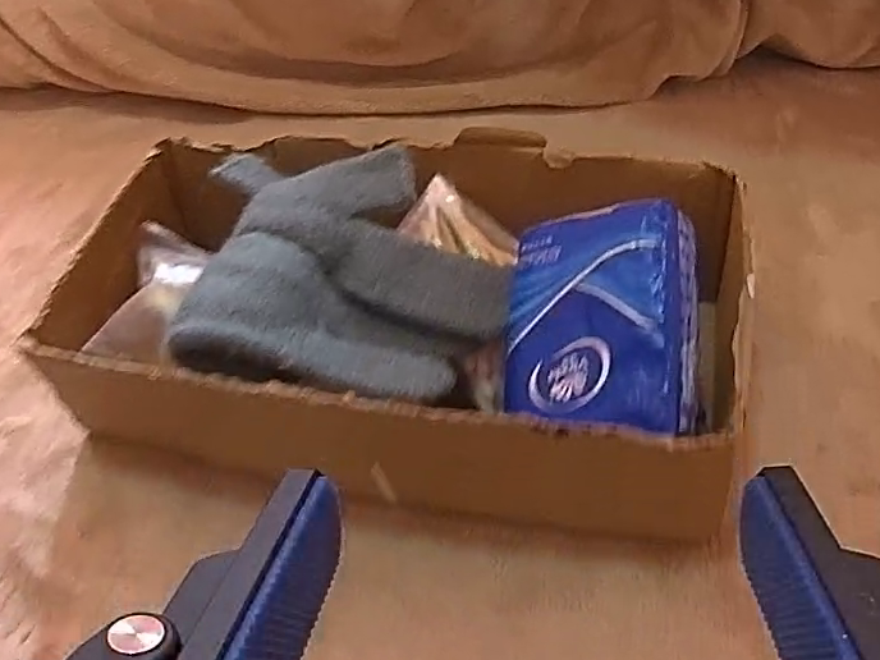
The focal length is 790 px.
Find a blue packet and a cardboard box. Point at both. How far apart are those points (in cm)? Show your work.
Blue packet: pixel (604, 297), depth ≈ 22.9 cm
Cardboard box: pixel (534, 471), depth ≈ 22.4 cm
Offset across the image ≈ 5.4 cm
Depth offset = 22.9 - 22.4 = 0.5 cm
Straight-line distance = √(offset across the image² + depth offset²) = √(5.4² + 0.5²) = 5.4 cm
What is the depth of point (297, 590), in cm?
9.5
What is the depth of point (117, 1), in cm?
45.3
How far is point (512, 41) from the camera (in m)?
0.435
